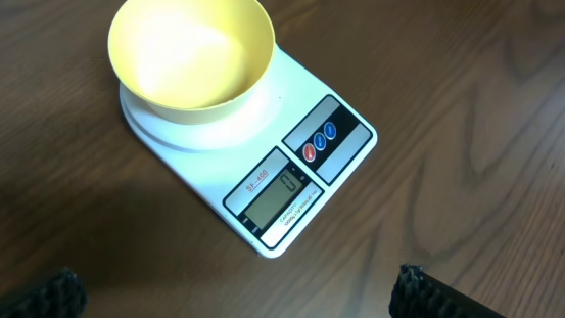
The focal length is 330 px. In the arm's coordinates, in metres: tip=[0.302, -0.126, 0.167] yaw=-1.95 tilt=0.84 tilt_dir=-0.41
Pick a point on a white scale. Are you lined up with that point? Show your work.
White scale: at (304, 182)
Spot straight below the gripper: (230, 300)
Gap right in the image: about 0.060 m
Gap up in the image: about 0.091 m
Image right, in the arm's axes = (cos(yaw), sin(yaw)) = (cos(-1.95), sin(-1.95)) = (-0.370, -0.929)
Image up, in the arm's axes = (-sin(yaw), cos(yaw)) = (0.929, -0.370)
Move = gap right * image right + gap up * image up = 0.060 * (-0.370, -0.929) + 0.091 * (0.929, -0.370) = (0.062, -0.089) m
Target = tip + move = (0.302, -0.126) + (0.062, -0.089) = (0.364, -0.215) m
Distance to move = sqrt(0.062^2 + (-0.089)^2) = 0.108 m
Lined up (within 0.02 m)? 0.108 >= 0.02, so no
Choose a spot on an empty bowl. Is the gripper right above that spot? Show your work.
Empty bowl: at (192, 54)
Spot straight below the gripper: (230, 300)
Gap right in the image: about -0.037 m
Gap up in the image: about 0.192 m
Image right, in the arm's axes = (cos(yaw), sin(yaw)) = (cos(-1.95), sin(-1.95)) = (-0.370, -0.929)
Image up, in the arm's axes = (-sin(yaw), cos(yaw)) = (0.929, -0.370)
Move = gap right * image right + gap up * image up = -0.037 * (-0.370, -0.929) + 0.192 * (0.929, -0.370) = (0.192, -0.037) m
Target = tip + move = (0.302, -0.126) + (0.192, -0.037) = (0.494, -0.163) m
Distance to move = sqrt(0.192^2 + (-0.037)^2) = 0.196 m
Lined up (within 0.02 m)? 0.196 >= 0.02, so no
